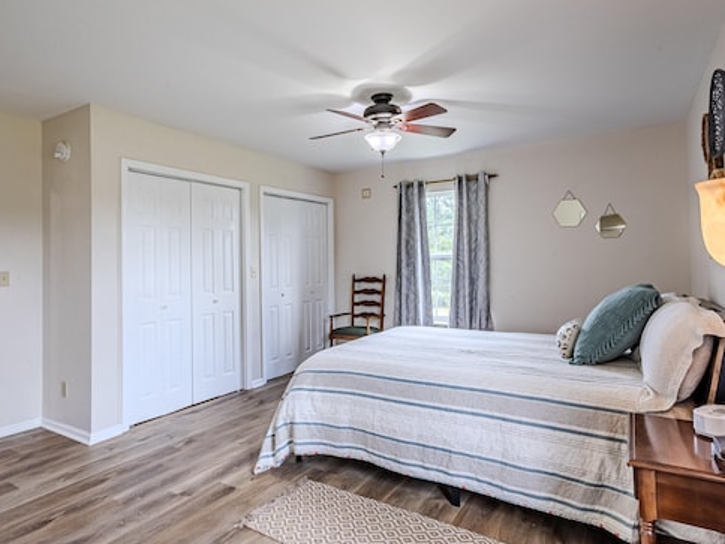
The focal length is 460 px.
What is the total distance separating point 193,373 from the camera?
3953 mm

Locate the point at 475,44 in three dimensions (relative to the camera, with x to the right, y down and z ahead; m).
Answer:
(0.58, -1.19, 2.39)

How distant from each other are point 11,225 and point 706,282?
4.90 m

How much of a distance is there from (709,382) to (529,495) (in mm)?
898

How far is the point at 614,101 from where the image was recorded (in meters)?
3.31

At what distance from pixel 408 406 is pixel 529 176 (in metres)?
2.96

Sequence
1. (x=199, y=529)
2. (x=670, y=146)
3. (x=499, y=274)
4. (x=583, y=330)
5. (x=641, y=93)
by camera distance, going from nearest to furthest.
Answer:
(x=199, y=529)
(x=583, y=330)
(x=641, y=93)
(x=670, y=146)
(x=499, y=274)

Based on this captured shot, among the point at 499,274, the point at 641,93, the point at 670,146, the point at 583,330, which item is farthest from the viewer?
the point at 499,274

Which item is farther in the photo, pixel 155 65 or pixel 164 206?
pixel 164 206

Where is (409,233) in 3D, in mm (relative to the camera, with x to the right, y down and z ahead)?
(510, -432, 5051)

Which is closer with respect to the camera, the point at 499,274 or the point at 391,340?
the point at 391,340

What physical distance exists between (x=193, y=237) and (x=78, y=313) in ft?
3.65

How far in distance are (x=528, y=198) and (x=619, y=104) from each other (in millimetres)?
1273

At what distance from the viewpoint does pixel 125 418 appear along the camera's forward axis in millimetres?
3344

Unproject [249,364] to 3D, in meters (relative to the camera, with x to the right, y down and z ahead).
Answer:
(-1.12, 0.91, 4.46)

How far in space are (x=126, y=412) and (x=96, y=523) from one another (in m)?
1.32

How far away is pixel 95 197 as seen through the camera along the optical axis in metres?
3.12

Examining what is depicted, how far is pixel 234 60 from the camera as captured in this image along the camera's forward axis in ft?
8.11

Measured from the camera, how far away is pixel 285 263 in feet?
16.3

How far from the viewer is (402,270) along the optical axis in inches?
200

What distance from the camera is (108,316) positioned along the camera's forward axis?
3.23 metres

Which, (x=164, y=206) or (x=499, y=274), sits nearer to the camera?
(x=164, y=206)

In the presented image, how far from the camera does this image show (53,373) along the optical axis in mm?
3364
